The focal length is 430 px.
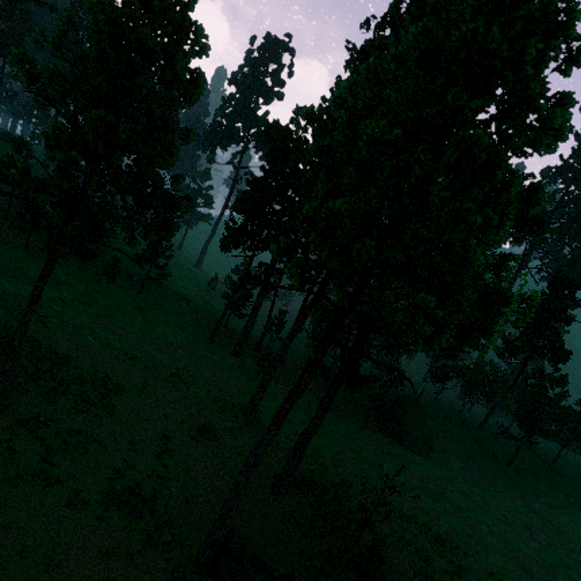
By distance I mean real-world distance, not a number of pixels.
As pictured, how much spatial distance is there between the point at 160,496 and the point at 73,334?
17.9m

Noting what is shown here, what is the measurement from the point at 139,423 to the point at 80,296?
18518mm

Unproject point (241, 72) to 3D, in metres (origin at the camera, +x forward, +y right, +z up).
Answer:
(78.32, -8.51, 36.21)

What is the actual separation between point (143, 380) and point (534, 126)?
29903mm

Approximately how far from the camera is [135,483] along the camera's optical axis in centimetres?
2214

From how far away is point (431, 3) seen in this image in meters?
23.6

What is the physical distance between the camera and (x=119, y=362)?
114 feet

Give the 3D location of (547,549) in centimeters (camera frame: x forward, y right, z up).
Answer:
(3995, 2503, -2526)

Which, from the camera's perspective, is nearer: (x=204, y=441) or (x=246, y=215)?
(x=204, y=441)

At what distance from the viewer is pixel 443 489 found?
1650 inches

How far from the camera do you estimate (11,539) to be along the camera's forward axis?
629 inches

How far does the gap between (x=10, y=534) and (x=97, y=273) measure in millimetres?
35429

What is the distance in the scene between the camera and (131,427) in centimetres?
2736

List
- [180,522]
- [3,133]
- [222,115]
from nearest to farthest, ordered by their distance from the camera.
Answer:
[180,522], [3,133], [222,115]

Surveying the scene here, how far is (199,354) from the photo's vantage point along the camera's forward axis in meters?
45.0

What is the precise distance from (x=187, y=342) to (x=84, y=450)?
2439 centimetres

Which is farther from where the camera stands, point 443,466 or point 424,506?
point 443,466

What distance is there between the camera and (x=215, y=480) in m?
26.7

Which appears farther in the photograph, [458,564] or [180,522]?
[458,564]

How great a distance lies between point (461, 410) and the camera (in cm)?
6526

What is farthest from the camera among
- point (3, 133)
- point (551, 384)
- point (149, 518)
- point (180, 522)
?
point (3, 133)

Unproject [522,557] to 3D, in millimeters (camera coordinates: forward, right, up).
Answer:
(35333, 20025, -23136)

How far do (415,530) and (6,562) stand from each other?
1086 inches
